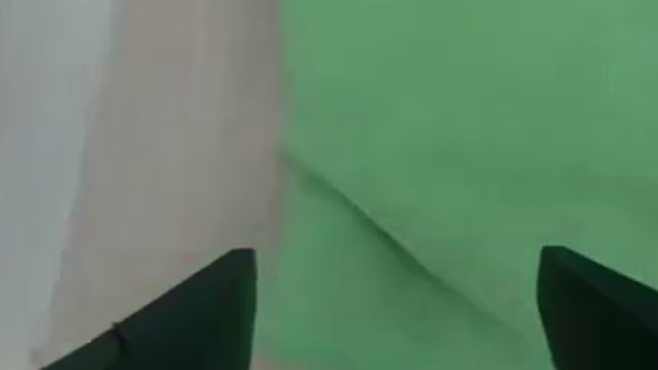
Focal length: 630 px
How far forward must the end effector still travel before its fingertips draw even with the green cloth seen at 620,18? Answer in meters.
Close to 0.114 metres.
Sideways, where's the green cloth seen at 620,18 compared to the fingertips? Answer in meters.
Something like 0.081 metres right.
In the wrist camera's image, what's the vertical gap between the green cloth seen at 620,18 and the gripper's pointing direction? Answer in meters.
A correction of 0.032 metres up.
